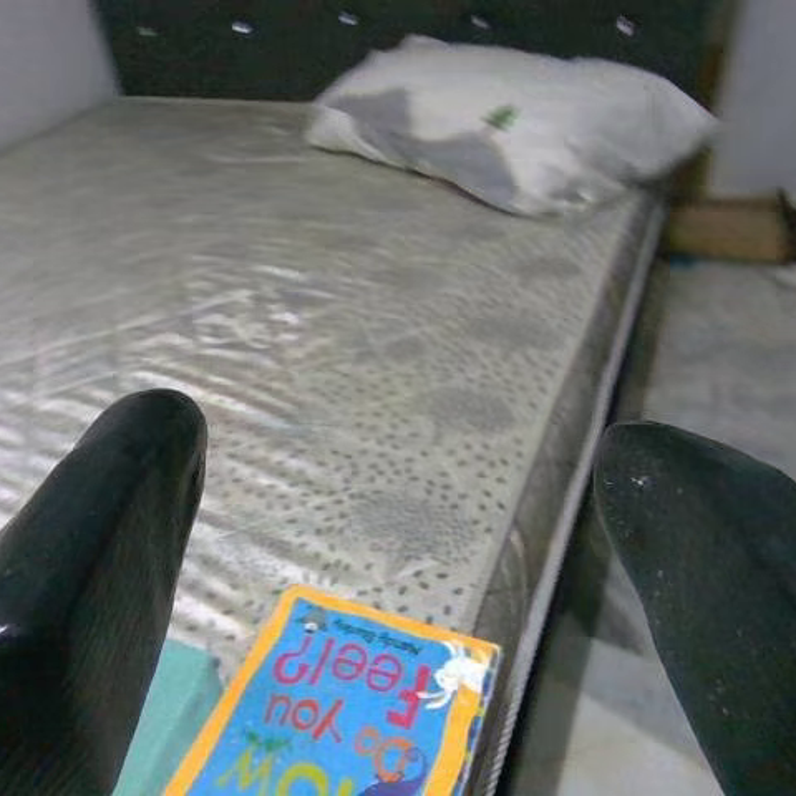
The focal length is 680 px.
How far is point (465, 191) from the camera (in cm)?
111.5
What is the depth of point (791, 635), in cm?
6.2
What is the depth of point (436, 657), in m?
0.47
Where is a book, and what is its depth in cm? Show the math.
Location: (354, 697)
Endpoints: (227, 688), (469, 759)
Apparent span = √((469 − 227)² + (759 − 688)²) = 252 px
Real span ≈ 17.0 cm
Distance = focal length × real span / apparent span = 680 × 17.0 / 252 = 45.9 cm
